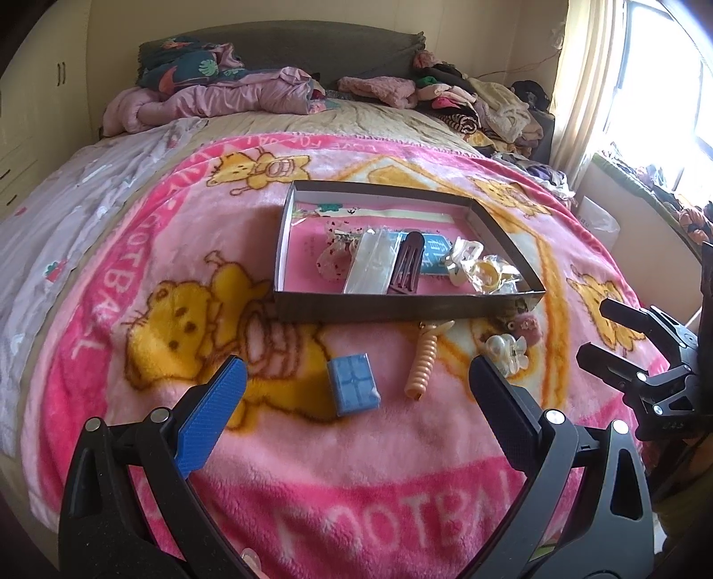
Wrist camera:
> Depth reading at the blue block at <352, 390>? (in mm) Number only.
187
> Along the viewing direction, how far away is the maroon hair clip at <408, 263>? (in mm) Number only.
311
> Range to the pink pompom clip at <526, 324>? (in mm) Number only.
247
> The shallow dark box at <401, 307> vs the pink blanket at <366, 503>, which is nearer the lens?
pink blanket
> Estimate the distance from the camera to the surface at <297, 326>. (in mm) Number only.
247
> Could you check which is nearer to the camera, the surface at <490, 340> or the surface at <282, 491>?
surface at <282, 491>
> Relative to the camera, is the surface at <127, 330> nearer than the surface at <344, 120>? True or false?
true
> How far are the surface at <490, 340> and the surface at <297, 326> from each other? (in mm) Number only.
185
